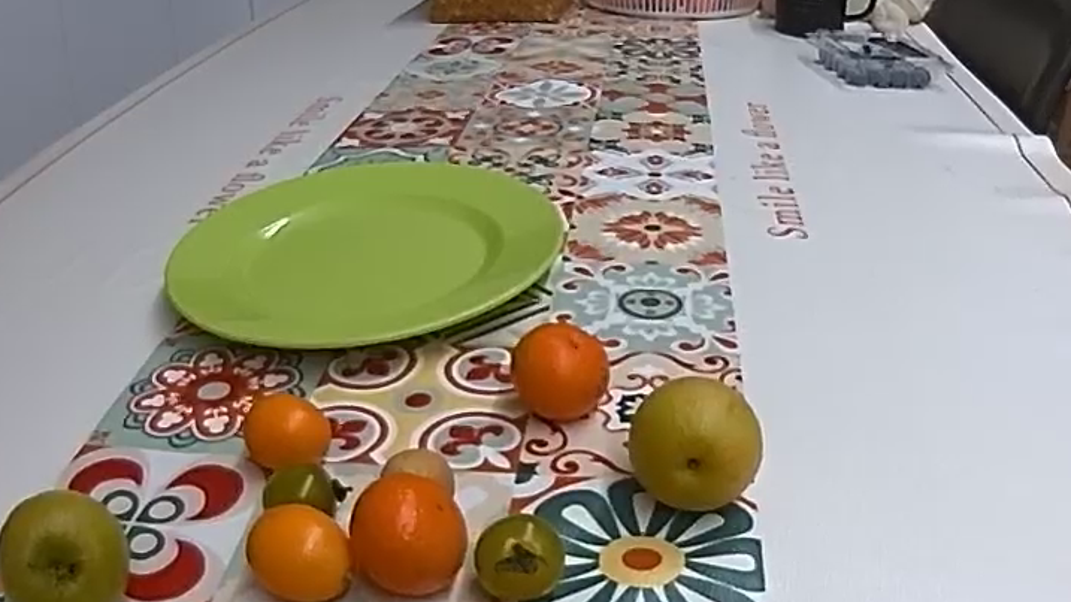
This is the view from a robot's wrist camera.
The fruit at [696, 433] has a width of 47 millimetres.
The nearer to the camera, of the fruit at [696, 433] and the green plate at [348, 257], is the fruit.
